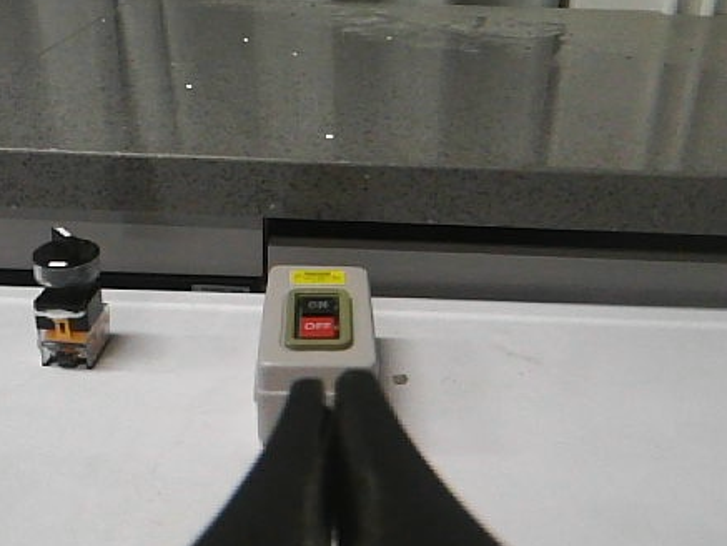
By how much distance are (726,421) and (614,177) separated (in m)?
0.148

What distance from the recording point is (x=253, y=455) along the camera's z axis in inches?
15.83

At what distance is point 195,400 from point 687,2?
909 millimetres

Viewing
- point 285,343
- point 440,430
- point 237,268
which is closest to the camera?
point 285,343

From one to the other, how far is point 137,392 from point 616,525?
0.244 meters

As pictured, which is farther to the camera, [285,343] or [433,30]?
[433,30]

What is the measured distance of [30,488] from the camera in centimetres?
37.2

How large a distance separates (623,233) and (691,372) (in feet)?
0.311

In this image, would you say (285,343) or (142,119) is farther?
(142,119)

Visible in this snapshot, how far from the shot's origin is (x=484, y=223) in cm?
50.9

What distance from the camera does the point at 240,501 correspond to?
82 millimetres

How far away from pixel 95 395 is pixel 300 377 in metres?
0.122

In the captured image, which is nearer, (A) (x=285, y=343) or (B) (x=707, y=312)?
(A) (x=285, y=343)

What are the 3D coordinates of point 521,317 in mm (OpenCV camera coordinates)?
(100, 28, 531)

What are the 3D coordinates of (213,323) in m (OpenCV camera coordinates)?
(-0.092, 0.031, 0.504)

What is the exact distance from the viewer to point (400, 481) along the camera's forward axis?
3.36 inches

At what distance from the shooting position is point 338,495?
0.089 m

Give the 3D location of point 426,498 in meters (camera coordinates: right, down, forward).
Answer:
(0.006, 0.022, 0.082)

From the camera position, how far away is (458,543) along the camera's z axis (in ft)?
0.245

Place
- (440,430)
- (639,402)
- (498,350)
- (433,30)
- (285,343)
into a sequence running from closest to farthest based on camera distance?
(285,343)
(440,430)
(639,402)
(498,350)
(433,30)

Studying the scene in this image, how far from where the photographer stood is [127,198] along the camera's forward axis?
0.496 m

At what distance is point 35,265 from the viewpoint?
0.427 meters

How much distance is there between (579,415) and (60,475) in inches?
10.27
